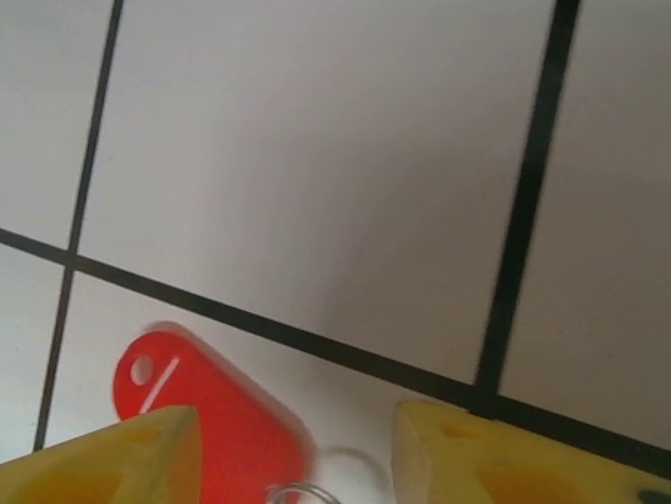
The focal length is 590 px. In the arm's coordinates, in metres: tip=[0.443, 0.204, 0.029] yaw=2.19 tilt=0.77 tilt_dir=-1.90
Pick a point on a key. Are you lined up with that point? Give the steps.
Key: pixel (229, 437)
Spot straight below the gripper: (336, 417)
Error right in the picture: about -0.023 m
Error up in the picture: about -0.005 m
Picture right, in the arm's axes = (cos(yaw), sin(yaw)) = (cos(2.19), sin(2.19)) = (-0.580, 0.814)
Picture up, in the arm's axes = (-sin(yaw), cos(yaw)) = (-0.814, -0.580)
Move = error right * picture right + error up * picture up = -0.023 * (-0.580, 0.814) + (-0.005) * (-0.814, -0.580) = (0.017, -0.016) m
Goal = tip + move = (0.443, 0.204) + (0.017, -0.016) = (0.460, 0.188) m
Length of the move = sqrt(0.017^2 + (-0.016)^2) = 0.023 m
Lined up (within 0.02 m)? 0.023 >= 0.02, so no
